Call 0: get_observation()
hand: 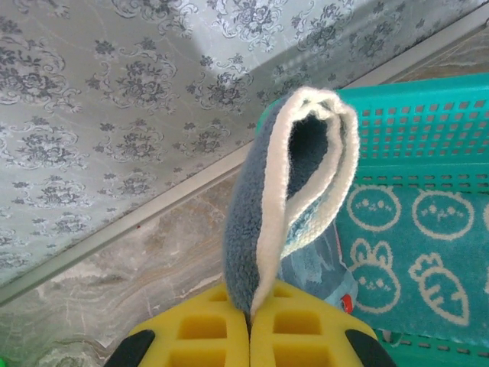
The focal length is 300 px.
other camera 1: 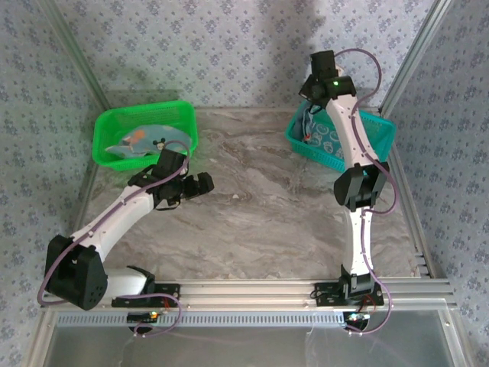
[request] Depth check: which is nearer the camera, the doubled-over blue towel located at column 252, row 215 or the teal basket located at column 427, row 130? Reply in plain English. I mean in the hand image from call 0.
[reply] That would be the doubled-over blue towel.
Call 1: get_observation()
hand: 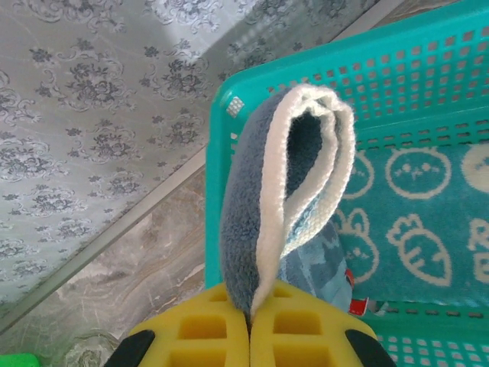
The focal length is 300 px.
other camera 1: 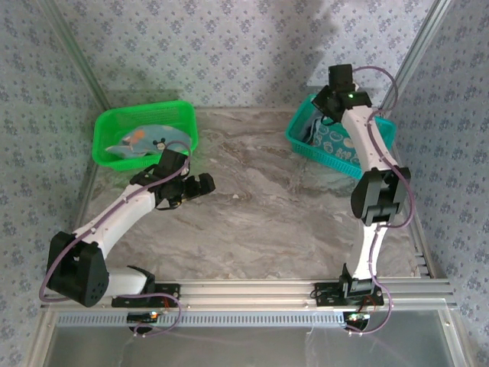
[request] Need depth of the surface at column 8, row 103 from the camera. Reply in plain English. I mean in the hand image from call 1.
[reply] The surface at column 8, row 103 sits about 0.247 metres away.
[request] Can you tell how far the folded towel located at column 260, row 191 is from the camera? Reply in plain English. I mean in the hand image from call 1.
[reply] About 0.073 metres.
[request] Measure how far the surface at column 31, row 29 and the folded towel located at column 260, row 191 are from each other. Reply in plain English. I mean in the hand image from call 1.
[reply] Around 0.239 metres, point to point.
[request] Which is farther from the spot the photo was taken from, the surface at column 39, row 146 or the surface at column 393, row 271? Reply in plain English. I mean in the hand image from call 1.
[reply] The surface at column 39, row 146 is farther.
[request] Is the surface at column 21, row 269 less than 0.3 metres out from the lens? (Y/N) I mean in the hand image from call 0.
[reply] N
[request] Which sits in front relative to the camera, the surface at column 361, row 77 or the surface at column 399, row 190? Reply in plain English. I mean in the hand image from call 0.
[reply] Closer: the surface at column 399, row 190
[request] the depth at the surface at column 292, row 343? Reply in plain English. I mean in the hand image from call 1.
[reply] The camera is 0.059 metres from the surface at column 292, row 343.
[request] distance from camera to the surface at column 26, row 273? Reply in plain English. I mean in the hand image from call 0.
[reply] Maybe 0.467 metres.
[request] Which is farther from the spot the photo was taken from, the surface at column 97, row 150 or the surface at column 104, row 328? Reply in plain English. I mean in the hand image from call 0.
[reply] The surface at column 104, row 328 sits farther back.
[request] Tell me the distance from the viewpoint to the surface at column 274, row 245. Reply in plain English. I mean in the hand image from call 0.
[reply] It's 0.071 metres away.
